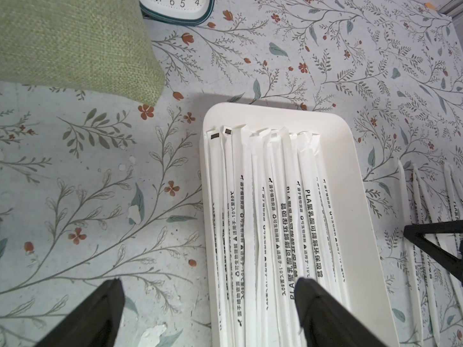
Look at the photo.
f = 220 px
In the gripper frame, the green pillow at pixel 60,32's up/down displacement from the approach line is ten centimetres up.
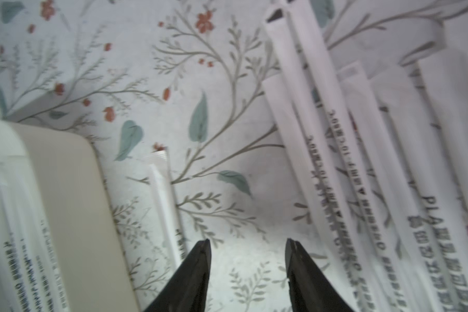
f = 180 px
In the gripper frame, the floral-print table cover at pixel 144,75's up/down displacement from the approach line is eight centimetres up.
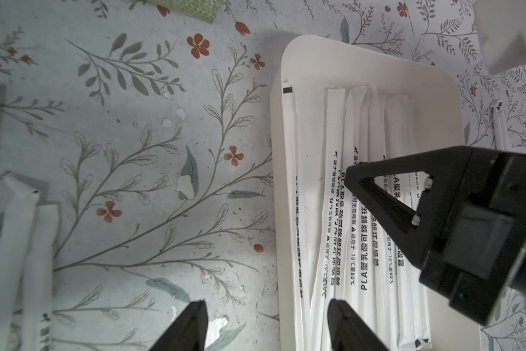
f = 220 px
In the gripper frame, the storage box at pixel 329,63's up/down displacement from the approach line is ten centimetres up.
